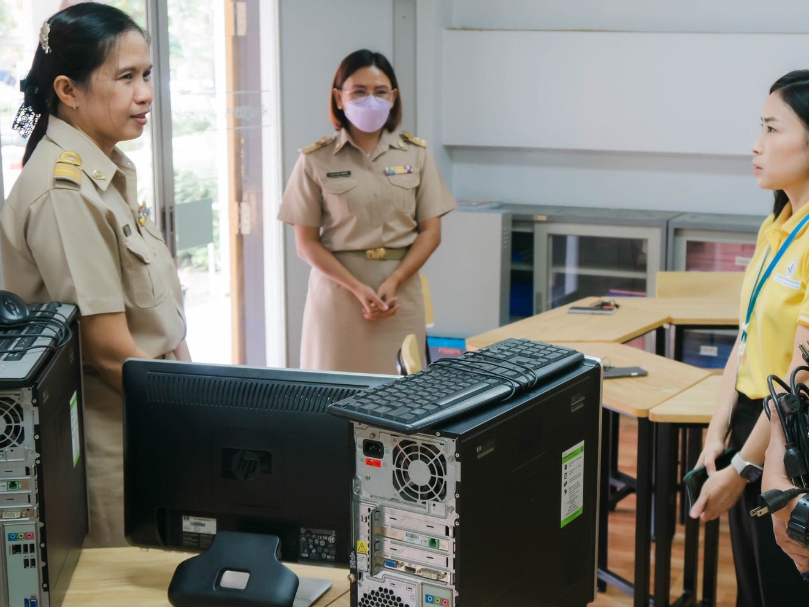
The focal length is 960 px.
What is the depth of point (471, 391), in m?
1.262
